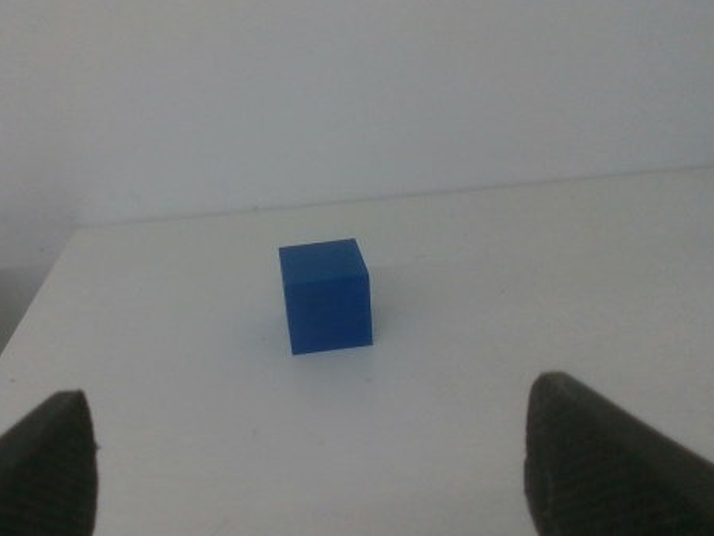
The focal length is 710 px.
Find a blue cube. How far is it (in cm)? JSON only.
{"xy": [327, 278], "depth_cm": 41.3}
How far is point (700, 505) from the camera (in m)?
0.076
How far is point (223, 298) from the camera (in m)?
0.514
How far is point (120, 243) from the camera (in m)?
0.617
